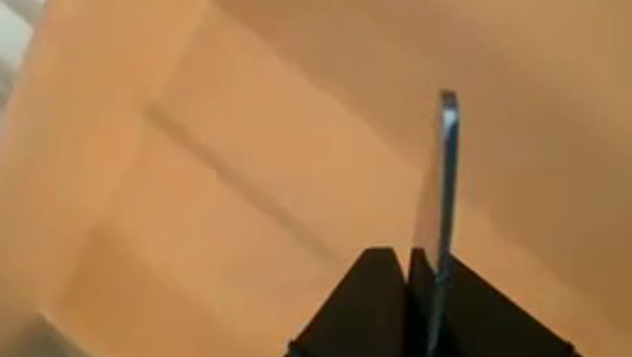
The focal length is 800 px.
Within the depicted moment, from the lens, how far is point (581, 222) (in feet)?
0.636

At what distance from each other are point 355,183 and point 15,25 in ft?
0.348

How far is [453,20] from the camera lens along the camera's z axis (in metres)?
0.181

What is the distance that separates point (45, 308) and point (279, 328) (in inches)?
3.28

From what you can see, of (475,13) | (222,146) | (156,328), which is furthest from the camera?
(156,328)

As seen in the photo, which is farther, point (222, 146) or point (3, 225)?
point (222, 146)

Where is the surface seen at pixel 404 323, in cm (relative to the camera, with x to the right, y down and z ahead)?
(0.9, 1.5, 8.4)

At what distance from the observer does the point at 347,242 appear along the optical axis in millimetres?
220

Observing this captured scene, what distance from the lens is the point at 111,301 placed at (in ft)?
0.867

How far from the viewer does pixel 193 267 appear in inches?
9.65

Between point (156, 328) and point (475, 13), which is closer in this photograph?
point (475, 13)

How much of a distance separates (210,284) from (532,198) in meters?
0.103

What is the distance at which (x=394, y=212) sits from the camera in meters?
0.211

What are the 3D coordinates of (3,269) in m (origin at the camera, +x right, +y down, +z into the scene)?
(-0.084, 0.024, 0.217)

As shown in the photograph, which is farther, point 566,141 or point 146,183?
point 146,183

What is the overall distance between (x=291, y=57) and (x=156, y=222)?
7.4cm

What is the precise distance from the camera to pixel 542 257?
202 mm

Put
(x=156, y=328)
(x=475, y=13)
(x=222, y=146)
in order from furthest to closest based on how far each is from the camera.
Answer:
1. (x=156, y=328)
2. (x=222, y=146)
3. (x=475, y=13)

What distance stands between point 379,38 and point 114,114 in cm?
7.8

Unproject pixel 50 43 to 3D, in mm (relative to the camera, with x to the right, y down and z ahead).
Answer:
(-49, -25, 148)

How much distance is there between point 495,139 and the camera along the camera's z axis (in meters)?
0.191

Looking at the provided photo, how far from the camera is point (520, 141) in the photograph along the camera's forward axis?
0.189 metres

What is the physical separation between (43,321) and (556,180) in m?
0.177
